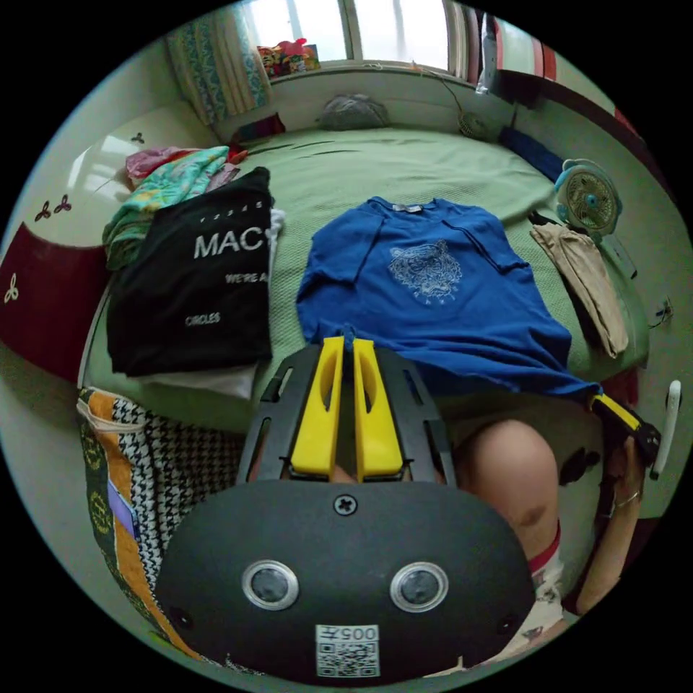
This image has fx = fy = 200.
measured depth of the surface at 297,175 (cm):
52.4
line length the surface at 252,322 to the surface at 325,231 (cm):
22.9
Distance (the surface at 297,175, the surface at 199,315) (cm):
60.5
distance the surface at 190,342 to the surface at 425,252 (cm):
44.9
